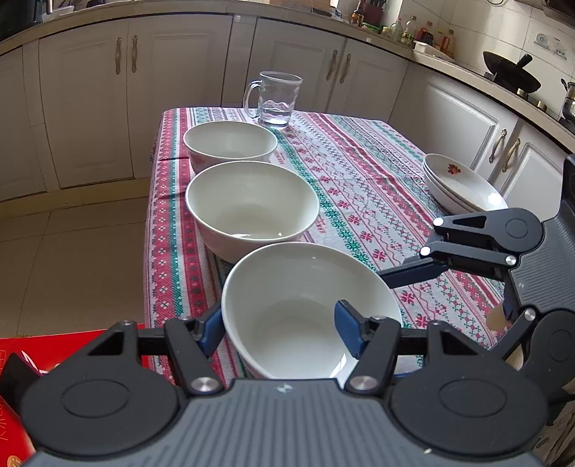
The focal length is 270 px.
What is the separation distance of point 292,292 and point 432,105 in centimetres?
118.1

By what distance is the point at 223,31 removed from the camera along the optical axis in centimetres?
73.8

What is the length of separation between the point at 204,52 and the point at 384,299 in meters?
0.989

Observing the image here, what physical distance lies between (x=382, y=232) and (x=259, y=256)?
18.9 cm

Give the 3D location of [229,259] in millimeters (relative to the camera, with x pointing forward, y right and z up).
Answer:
(210, -46, -21)

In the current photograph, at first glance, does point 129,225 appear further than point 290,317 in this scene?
Yes

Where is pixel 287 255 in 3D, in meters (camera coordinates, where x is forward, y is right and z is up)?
(0.178, 0.000, -0.015)

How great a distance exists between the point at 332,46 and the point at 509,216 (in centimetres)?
106.6

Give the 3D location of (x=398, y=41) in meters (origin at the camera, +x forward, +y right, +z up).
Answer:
(1.119, 0.615, 1.070)

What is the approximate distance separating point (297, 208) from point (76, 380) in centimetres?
22.2

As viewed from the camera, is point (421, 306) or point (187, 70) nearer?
point (421, 306)

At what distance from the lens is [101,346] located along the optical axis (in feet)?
0.226

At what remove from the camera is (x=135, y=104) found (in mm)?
805

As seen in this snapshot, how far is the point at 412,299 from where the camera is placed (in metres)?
0.236

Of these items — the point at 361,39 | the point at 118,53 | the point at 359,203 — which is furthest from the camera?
the point at 361,39

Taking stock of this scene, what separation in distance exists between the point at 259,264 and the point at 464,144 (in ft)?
3.485

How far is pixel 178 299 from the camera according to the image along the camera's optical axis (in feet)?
0.634

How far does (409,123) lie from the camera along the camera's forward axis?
1124 millimetres

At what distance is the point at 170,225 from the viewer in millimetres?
251

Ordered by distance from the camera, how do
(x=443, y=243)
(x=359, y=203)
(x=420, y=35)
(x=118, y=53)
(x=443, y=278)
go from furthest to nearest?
(x=420, y=35), (x=118, y=53), (x=359, y=203), (x=443, y=278), (x=443, y=243)

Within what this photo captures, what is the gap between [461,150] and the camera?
881 mm

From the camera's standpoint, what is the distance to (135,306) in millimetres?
725

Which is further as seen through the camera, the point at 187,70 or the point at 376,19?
the point at 376,19
